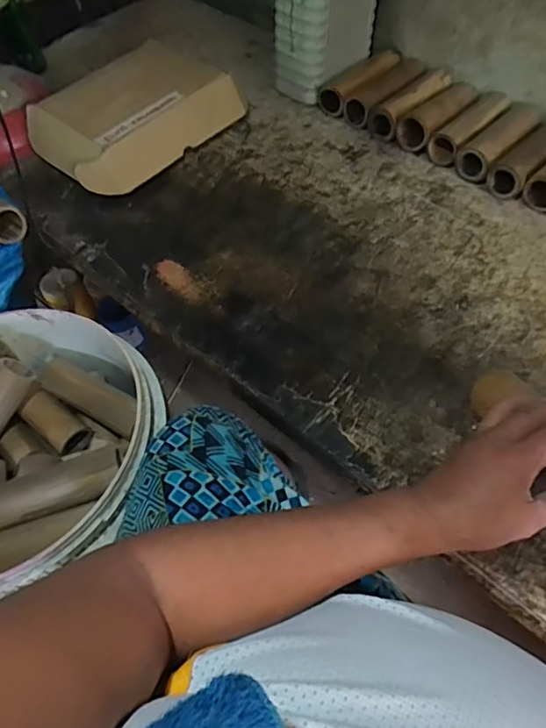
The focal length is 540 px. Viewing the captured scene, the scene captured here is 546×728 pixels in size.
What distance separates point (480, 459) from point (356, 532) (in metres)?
0.111

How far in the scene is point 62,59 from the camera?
109.4cm

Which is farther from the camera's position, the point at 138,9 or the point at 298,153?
the point at 138,9

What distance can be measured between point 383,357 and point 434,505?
0.274 metres

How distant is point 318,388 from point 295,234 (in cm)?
26.9

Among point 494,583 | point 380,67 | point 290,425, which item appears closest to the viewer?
point 494,583

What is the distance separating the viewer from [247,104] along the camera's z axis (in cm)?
96.1

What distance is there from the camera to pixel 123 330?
124.6 centimetres

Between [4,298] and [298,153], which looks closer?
[4,298]

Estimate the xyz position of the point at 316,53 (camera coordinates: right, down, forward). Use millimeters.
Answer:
(72, -518, 893)

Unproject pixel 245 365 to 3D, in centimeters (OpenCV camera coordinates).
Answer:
(-3.4, 0.2, 65.8)

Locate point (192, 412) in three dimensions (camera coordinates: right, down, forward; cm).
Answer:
(-9.3, 5.6, 62.0)

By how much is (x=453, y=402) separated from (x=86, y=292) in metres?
0.965

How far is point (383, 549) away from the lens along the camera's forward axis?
1.285 feet

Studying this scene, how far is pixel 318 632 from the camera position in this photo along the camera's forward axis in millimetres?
351

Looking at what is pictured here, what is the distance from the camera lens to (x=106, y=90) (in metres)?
0.842

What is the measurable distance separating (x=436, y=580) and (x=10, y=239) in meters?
0.928

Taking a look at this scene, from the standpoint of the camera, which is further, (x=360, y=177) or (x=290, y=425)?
(x=360, y=177)

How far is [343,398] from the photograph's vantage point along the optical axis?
624 mm

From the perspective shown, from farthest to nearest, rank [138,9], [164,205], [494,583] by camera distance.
[138,9] → [164,205] → [494,583]

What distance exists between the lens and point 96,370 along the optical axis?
0.856 meters

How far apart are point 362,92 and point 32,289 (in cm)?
85.7

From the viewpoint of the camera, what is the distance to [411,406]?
0.615 metres
